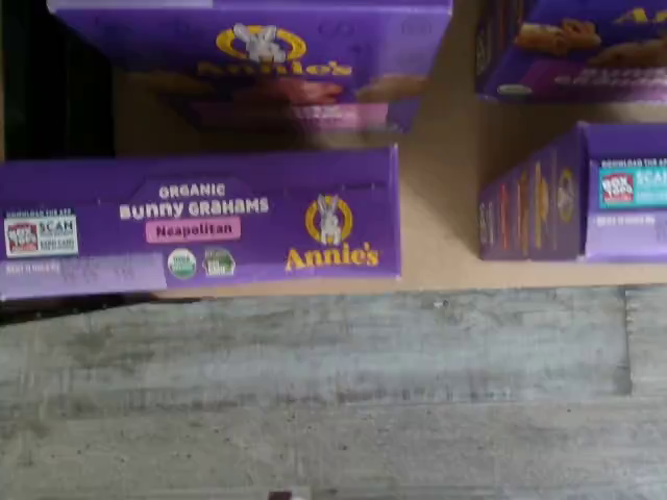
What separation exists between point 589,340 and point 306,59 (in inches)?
12.74

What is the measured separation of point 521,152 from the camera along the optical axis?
40.4cm

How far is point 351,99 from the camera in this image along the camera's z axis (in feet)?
1.04

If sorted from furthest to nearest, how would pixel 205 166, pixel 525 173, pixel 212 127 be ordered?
1. pixel 212 127
2. pixel 525 173
3. pixel 205 166

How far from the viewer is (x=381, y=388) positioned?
0.48 meters

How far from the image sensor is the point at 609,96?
0.39m

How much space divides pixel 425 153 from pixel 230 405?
0.790ft

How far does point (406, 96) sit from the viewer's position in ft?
1.02

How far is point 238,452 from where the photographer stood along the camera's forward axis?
1.581 feet

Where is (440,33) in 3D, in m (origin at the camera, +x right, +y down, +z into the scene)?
(0.035, -0.082, 0.227)

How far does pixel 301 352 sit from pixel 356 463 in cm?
9.3

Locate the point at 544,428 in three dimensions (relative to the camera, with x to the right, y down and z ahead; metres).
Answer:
(0.150, 0.124, 0.469)

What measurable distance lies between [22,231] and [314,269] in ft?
0.32

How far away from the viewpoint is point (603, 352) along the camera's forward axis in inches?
18.45

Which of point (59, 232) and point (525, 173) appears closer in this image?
point (59, 232)

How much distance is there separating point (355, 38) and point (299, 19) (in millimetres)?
25

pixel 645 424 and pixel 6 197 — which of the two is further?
pixel 645 424

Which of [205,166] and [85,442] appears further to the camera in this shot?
[85,442]

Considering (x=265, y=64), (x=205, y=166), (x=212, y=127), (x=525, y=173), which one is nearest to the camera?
(x=205, y=166)

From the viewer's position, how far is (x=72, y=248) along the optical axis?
0.21m

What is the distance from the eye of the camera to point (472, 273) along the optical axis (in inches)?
16.05

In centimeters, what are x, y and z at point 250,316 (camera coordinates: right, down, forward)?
(-7.1, 4.2, 48.5)

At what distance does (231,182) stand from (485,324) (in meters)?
0.31
